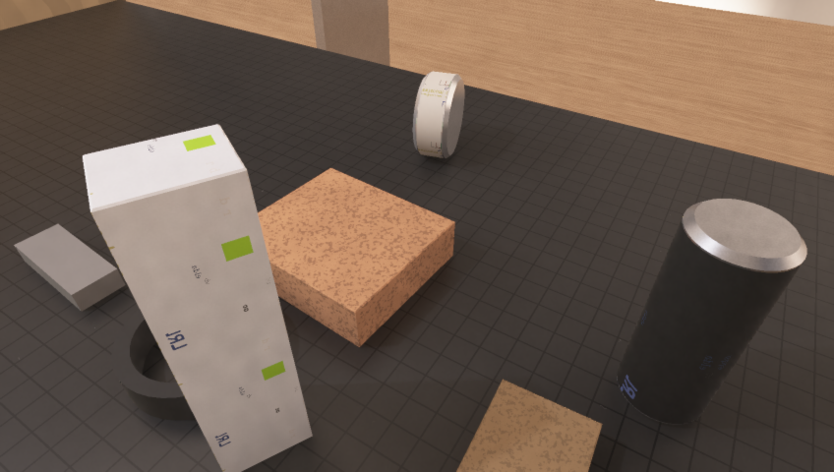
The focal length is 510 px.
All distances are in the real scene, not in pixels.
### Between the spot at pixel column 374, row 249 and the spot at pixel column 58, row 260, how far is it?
246mm

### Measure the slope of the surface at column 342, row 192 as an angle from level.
0 deg

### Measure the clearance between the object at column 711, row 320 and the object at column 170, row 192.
192mm

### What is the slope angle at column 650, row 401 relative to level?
90 deg

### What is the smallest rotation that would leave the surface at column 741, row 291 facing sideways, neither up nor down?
0 deg

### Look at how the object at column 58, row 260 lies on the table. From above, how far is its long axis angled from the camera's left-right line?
36 deg

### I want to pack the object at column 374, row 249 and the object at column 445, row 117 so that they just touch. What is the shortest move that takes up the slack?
90mm

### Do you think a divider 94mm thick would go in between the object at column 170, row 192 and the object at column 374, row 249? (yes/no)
No

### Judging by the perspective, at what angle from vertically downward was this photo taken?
50 deg

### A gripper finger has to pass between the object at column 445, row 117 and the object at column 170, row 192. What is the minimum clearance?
271mm

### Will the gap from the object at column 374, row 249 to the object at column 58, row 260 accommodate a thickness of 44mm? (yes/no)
Yes

